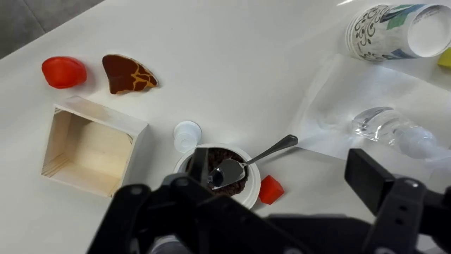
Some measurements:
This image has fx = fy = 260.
To grasp the brown slice, what opening width is needed? -> 2.7 inches
What distance is the box from the camera at? -> 18.9 inches
